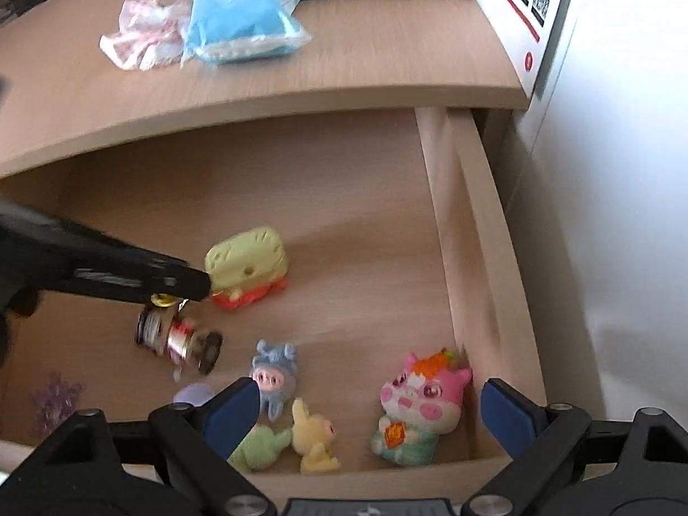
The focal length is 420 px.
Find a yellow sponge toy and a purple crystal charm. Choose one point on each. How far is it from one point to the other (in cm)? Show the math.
Yellow sponge toy: at (248, 263), depth ≈ 27.3 cm
Purple crystal charm: at (56, 394), depth ≈ 25.8 cm
Difference across the image ≈ 19.6 cm
Depth difference = 27.3 - 25.8 = 1.5 cm
Distance = sqrt(difference across the image^2 + depth difference^2) = sqrt(19.6^2 + 1.5^2) = 19.7 cm
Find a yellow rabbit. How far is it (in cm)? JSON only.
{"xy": [316, 437], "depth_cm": 25.0}
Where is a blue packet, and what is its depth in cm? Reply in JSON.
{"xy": [240, 22], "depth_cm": 21.6}
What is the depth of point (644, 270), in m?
0.155
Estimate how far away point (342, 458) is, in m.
0.252
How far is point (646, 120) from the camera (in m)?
0.136
